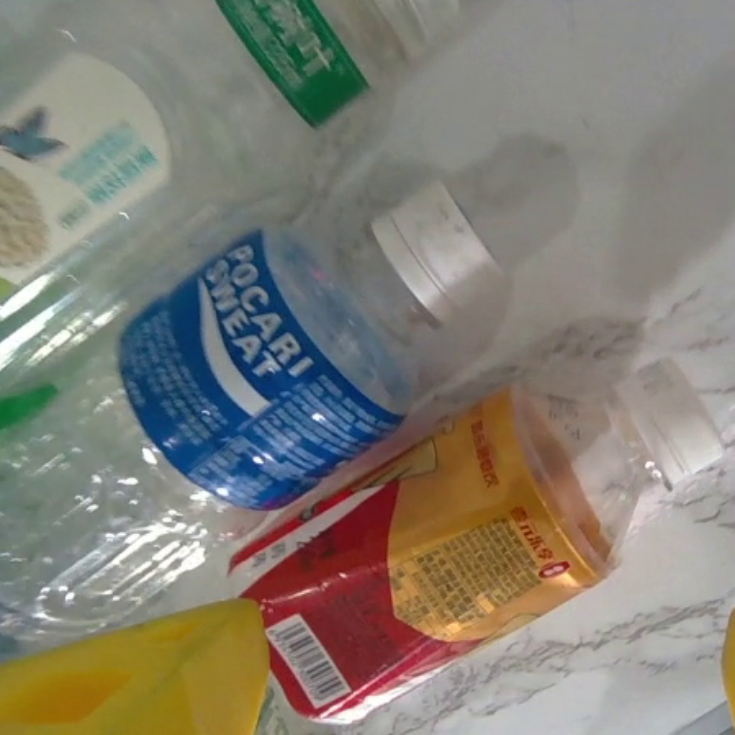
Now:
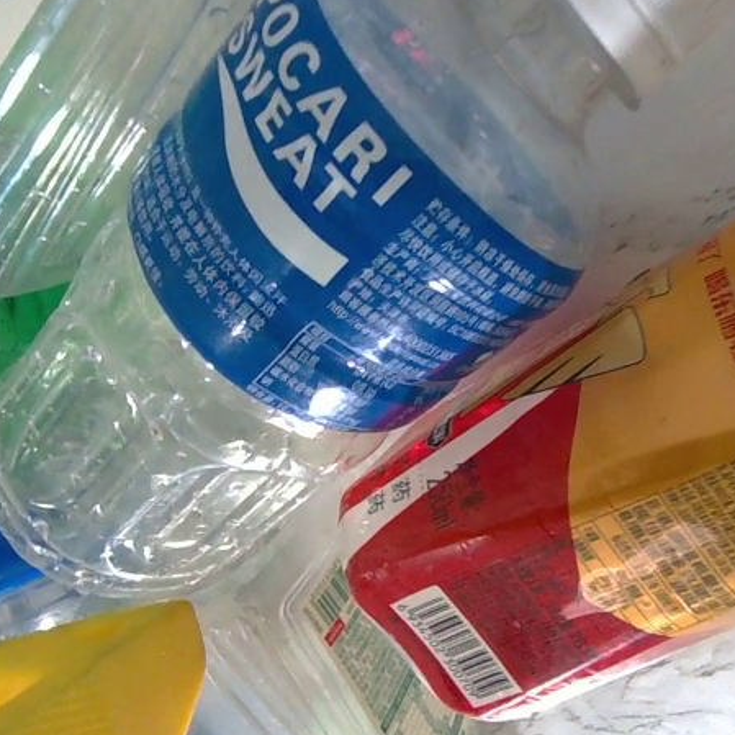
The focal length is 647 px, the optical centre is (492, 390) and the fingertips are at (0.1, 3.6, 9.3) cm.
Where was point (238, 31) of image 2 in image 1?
[213, 267]
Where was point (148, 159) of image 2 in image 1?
[138, 328]
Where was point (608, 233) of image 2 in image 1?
[426, 391]
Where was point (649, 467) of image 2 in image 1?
[434, 530]
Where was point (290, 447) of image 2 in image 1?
[203, 518]
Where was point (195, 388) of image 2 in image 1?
[149, 474]
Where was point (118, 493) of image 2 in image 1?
[70, 547]
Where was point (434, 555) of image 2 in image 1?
[298, 592]
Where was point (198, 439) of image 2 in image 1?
[144, 508]
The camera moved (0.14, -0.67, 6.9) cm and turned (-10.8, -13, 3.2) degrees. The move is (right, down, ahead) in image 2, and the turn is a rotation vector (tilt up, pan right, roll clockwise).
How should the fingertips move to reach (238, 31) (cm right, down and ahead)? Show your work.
Same point in image 1: (213, 267)
Lens distortion: small
Without the rotation = (213, 267) rotated by (10.8, 13, -3.2) degrees = (355, 160)
Shift in y = 160 - 31 = 129 px
Pixels from centre = 160 - 390 = -230 px
Depth = (focal length * move down - pixels from centre * move ahead) / shift = (647 * (-0.67) - (-230) * 6.9) / 129 = (-433.49 - (-1587)) / 129 = 1153.51 / 129 = 8.9 cm
Right of the camera = (x - centre x) * depth / focal length = (238 - 492) * 8.9 / 647 = -3.5 cm
Down from the camera = (y - centre y) * depth / focal length = (31 - 390) * 8.9 / 647 = -4.9 cm
From the fingertips = (right, down, depth) - fingertips = (-3.5, -4.9, 8.9) - (0.1, 3.6, 9.3) = (-3.6, -8.5, -0.4) cm
Would closing now pinch that exact spot? no
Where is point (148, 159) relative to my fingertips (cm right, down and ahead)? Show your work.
Same point in image 1: (138, 328)
Lens distortion: small
Without the rotation = (138, 328) rotated by (10.8, 13, -3.2) degrees = (297, 227)
Shift in x = 297 - 148 = 149 px
Pixels from centre = 297 - 492 = -195 px
Depth = (focal length * move right - pixels from centre * move ahead) / shift = (647 * 0.14 - (-195) * 6.9) / 149 = (90.58 - (-1345.5)) / 149 = 1436.08 / 149 = 9.6 cm
Right of the camera = (x - centre x) * depth / focal length = (148 - 492) * 9.6 / 647 = -5.1 cm
Down from the camera = (y - centre y) * depth / focal length = (159 - 390) * 9.6 / 647 = -3.4 cm
From the fingertips = (right, down, depth) - fingertips = (-5.1, -3.4, 9.6) - (0.1, 3.6, 9.3) = (-5.2, -7.0, 0.3) cm
Would closing now pinch that exact spot? no
